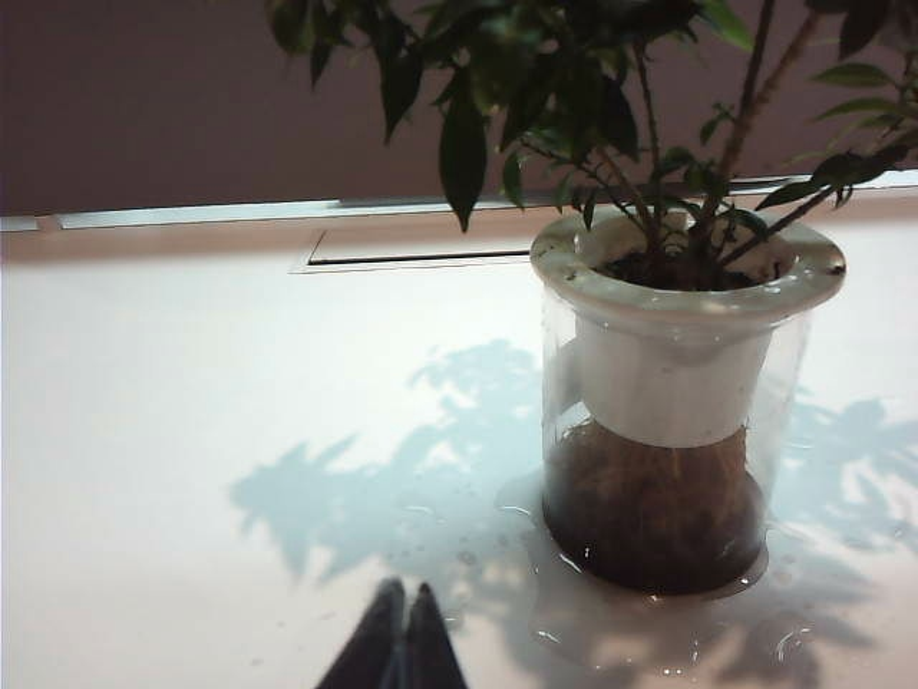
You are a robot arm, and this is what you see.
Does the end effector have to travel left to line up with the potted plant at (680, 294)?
no
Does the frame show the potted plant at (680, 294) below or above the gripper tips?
above
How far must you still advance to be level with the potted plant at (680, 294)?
~12.6 centimeters
